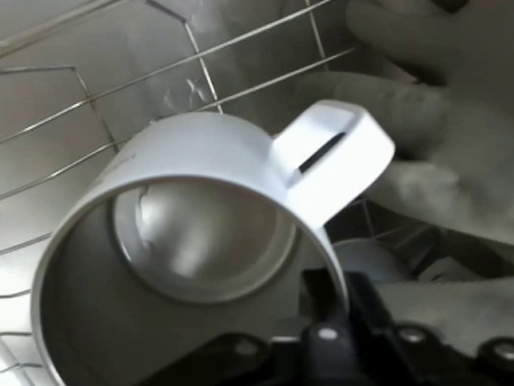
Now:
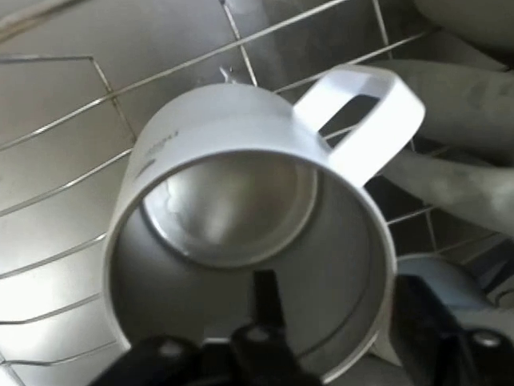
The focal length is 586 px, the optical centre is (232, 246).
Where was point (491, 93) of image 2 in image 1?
[397, 100]
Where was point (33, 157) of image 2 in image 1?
[23, 155]
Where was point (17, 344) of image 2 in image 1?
[5, 317]
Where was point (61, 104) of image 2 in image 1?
[48, 109]
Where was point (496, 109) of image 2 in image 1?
[401, 114]
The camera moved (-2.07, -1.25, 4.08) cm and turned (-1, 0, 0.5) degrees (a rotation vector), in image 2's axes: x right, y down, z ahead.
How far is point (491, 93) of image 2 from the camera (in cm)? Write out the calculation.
In image 1: (397, 100)
Lens distortion: small
Corrected for the turn = (397, 100) rotated by (1, 0, -0.5) degrees = (396, 88)
Disparity in x = 396 - 491 = -95 px
Pixels from centre = 396 - 232 = 164 px
Depth = (focal length * move right - pixels from centre * move ahead) / disparity = (586 * (-2.07) - 164 * 4.08) / (-95) = (-1213.02 - 669.12) / (-95) = -1882.14 / (-95) = 19.8 cm
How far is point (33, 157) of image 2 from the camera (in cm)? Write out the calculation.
In image 1: (23, 155)
Lens distortion: small
Corrected for the turn = (23, 155) rotated by (1, 0, -0.5) degrees = (22, 146)
Disparity in x = 22 - 33 = -11 px
Pixels from centre = 22 - 232 = -210 px
Depth = (focal length * move right - pixels from centre * move ahead) / disparity = (586 * (-2.07) - (-210) * 4.08) / (-11) = (-1213.02 - (-856.8)) / (-11) = -356.22 / (-11) = 32.4 cm
